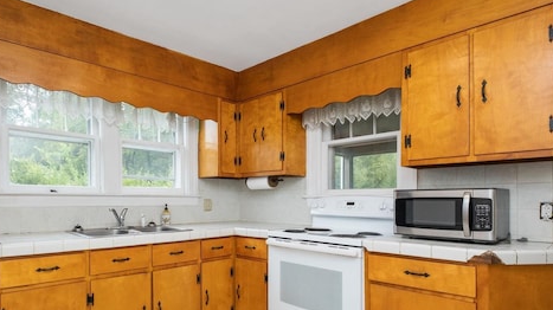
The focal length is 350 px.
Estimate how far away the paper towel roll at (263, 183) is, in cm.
349.1
